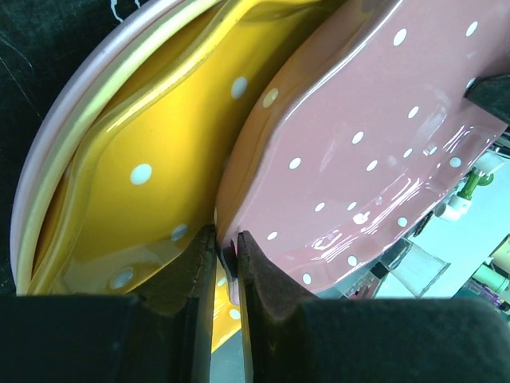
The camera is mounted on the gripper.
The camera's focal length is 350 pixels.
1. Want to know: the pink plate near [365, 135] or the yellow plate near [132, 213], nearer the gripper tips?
the yellow plate
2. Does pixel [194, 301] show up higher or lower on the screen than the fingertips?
lower
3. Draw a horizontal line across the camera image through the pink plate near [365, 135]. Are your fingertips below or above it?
below
